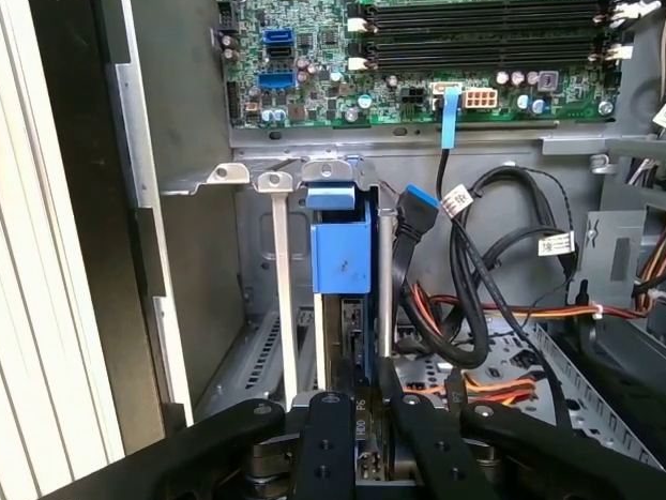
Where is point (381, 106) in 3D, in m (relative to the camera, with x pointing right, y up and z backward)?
(0.031, 0.092, -0.271)

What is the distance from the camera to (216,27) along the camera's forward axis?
10.17 inches

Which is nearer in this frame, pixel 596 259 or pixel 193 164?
pixel 193 164

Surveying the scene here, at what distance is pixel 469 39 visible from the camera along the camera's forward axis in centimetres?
25.3

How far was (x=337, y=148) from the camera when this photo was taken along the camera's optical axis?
29.1cm

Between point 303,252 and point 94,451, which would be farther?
point 94,451

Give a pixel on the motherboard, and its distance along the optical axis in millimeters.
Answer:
(417, 58), 256 millimeters

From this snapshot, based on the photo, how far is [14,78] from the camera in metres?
0.302

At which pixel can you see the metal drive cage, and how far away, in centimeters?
(279, 270), 16.0 centimeters

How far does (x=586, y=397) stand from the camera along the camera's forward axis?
233mm

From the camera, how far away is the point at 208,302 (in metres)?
0.236

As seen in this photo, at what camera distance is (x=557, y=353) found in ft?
0.899

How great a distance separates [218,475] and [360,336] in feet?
0.268

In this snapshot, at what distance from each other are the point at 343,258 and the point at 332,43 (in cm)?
17.1

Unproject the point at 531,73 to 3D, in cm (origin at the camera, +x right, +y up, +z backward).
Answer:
(11.8, 10.5, -25.1)

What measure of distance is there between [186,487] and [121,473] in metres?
0.014

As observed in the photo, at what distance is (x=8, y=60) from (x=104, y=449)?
33.4 cm

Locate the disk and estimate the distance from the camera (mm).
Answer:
(343, 261), 154 mm

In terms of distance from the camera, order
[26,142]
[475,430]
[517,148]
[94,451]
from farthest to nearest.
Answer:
[94,451]
[26,142]
[517,148]
[475,430]

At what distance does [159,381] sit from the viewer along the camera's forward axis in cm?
15.7
